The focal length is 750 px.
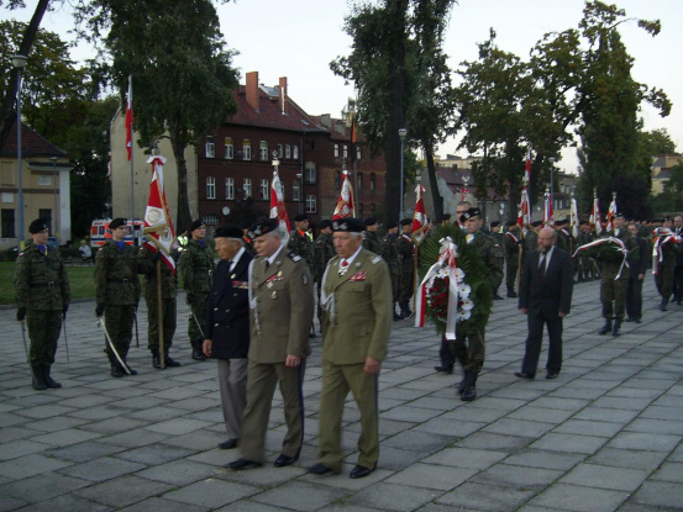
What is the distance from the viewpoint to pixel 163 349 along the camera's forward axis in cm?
1047

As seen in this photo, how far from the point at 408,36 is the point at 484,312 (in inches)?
818

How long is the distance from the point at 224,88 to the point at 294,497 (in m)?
38.5

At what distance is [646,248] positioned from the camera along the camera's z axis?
14.2m

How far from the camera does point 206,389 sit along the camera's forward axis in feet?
29.7

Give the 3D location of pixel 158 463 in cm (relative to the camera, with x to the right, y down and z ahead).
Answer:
(-148, 168, 612)

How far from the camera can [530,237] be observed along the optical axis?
20692mm

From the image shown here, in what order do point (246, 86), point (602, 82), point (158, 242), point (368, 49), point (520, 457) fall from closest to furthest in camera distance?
point (520, 457), point (158, 242), point (368, 49), point (602, 82), point (246, 86)

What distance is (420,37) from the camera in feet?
90.1

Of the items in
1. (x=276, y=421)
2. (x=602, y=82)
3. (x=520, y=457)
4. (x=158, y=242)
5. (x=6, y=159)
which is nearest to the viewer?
(x=520, y=457)

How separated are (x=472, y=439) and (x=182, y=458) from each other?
99.3 inches

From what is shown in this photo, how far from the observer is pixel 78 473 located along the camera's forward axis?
590cm

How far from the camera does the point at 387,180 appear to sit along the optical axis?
88.1 ft

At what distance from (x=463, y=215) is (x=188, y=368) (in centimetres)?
440

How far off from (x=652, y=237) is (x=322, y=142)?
47.5 metres

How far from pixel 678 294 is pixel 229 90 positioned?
29.9 metres

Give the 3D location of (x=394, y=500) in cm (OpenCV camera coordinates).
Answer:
(36, 167, 519)

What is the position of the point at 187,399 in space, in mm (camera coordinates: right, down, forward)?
(-1741, 1615, 8509)

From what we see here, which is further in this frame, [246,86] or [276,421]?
[246,86]

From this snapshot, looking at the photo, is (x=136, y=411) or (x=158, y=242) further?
(x=158, y=242)

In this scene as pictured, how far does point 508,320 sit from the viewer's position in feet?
51.1

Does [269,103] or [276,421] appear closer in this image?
[276,421]

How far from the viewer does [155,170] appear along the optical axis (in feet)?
37.3
